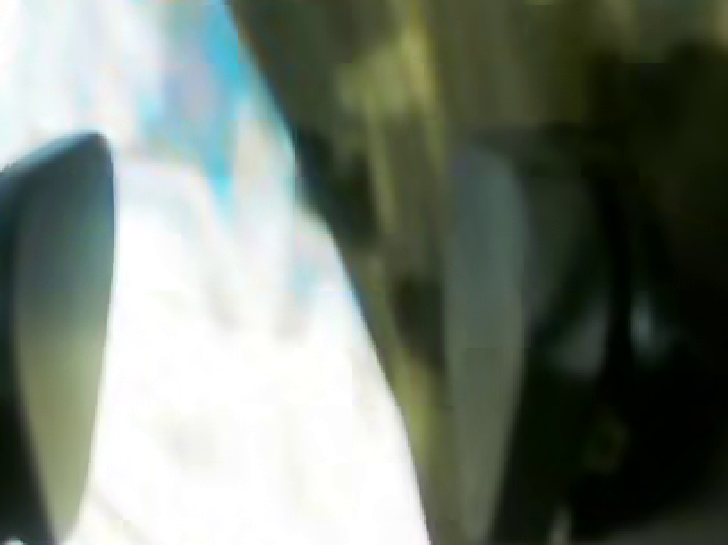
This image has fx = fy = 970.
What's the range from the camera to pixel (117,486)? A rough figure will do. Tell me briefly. Pixel (117,486) lies at roughly 22 centimetres from the camera.
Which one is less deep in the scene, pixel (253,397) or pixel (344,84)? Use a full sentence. Out of pixel (253,397) and pixel (344,84), closest to the camera is pixel (344,84).
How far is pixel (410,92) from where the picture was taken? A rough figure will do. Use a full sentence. Seen from the camera, pixel (410,92) lies at a depth of 16 centimetres.
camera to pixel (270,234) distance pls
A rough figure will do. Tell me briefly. The image puts pixel (270,234) at a depth of 18 centimetres.
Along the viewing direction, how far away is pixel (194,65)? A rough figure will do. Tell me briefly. The image puts pixel (194,65) at a depth of 17 centimetres.
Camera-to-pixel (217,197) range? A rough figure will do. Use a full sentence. In this image, the depth of pixel (217,197) is roughly 18 centimetres.
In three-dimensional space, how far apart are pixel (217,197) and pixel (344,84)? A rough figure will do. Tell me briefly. Going straight from pixel (217,197) to pixel (344,84) covers 3 centimetres.
